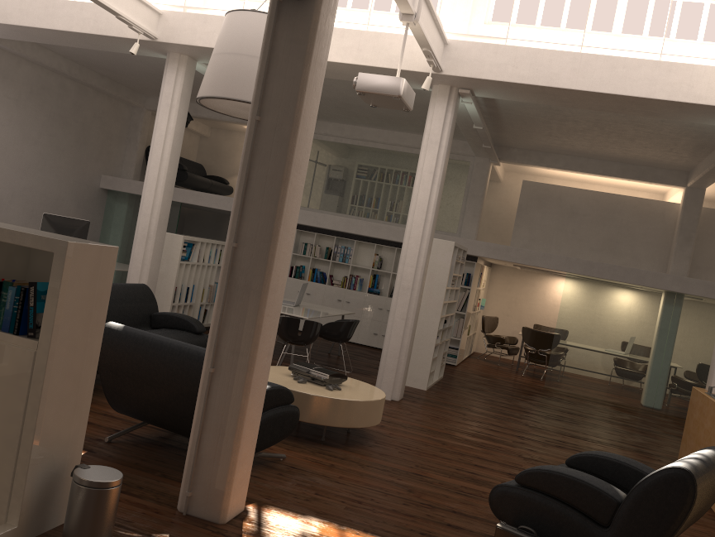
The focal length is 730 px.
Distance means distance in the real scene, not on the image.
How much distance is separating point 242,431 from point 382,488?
2.13 m

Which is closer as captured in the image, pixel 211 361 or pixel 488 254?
pixel 211 361

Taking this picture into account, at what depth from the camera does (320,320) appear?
59.3 feet

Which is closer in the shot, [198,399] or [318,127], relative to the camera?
[198,399]

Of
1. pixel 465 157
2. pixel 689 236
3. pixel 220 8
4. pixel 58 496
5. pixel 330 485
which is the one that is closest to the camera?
pixel 58 496

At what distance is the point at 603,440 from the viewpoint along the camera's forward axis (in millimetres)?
11592

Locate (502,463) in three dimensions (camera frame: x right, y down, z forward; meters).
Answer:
(1.76, 2.36, 8.88)

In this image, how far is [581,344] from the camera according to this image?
16466mm

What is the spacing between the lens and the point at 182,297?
1403 cm

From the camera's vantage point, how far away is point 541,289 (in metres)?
21.0

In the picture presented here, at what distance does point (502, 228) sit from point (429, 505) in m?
15.4

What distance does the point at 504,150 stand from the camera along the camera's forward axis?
57.5 feet

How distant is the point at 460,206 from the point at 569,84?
7.70 m

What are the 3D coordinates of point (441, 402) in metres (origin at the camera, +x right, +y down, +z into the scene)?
(1.40, 2.23, 12.21)

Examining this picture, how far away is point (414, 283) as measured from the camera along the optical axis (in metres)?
11.5

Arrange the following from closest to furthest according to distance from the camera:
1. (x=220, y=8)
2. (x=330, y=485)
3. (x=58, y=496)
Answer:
(x=58, y=496) < (x=330, y=485) < (x=220, y=8)

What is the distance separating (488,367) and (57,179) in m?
11.5

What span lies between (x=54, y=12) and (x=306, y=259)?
8.31m

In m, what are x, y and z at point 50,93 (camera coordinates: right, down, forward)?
(-7.12, -4.05, 16.96)

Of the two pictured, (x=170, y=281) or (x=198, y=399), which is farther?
(x=170, y=281)

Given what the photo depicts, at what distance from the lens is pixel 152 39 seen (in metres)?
12.0

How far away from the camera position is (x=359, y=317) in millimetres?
17835

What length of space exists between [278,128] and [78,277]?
1.78m
